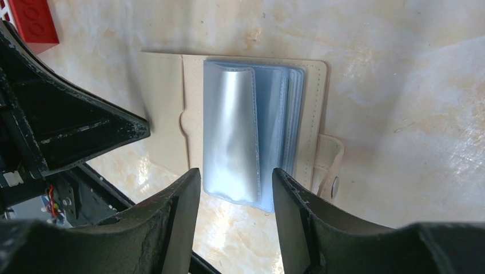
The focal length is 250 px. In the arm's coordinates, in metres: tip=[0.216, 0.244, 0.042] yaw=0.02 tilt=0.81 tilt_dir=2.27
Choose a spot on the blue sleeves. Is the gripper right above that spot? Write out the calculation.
Blue sleeves: at (240, 125)
Going straight down, the gripper lands at: (246, 166)
Gap right in the image ~ -0.002 m
Gap up in the image ~ 0.027 m
Image right, in the arm's axes = (cos(yaw), sin(yaw)) = (cos(0.02), sin(0.02)) = (1.000, 0.020)
Image up, in the arm's axes = (-sin(yaw), cos(yaw)) = (-0.020, 1.000)
Move = gap right * image right + gap up * image up = -0.002 * (1.000, 0.020) + 0.027 * (-0.020, 1.000) = (-0.003, 0.027) m
Goal = tip + move = (0.216, 0.244) + (-0.003, 0.027) = (0.213, 0.271) m
Distance to move = sqrt((-0.003)**2 + 0.027**2) = 0.027 m
Lined up (within 0.02 m)? 0.027 >= 0.02, so no
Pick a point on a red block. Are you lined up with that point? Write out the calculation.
Red block: at (28, 23)
Going straight down, the gripper lands at: (246, 166)
Gap right in the image ~ -0.270 m
Gap up in the image ~ 0.108 m
Image right, in the arm's axes = (cos(yaw), sin(yaw)) = (cos(0.02), sin(0.02)) = (1.000, 0.020)
Image up, in the arm's axes = (-sin(yaw), cos(yaw)) = (-0.020, 1.000)
Move = gap right * image right + gap up * image up = -0.270 * (1.000, 0.020) + 0.108 * (-0.020, 1.000) = (-0.272, 0.103) m
Goal = tip + move = (0.216, 0.244) + (-0.272, 0.103) = (-0.056, 0.347) m
Distance to move = sqrt((-0.272)**2 + 0.103**2) = 0.291 m
Lined up (within 0.02 m)? 0.291 >= 0.02, so no
